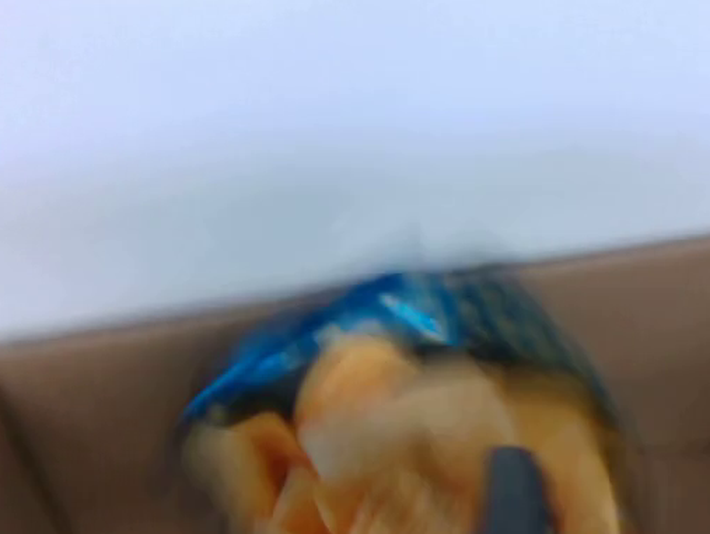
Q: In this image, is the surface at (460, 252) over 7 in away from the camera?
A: yes
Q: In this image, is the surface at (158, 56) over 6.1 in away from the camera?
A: yes
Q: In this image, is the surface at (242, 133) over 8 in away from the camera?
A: yes
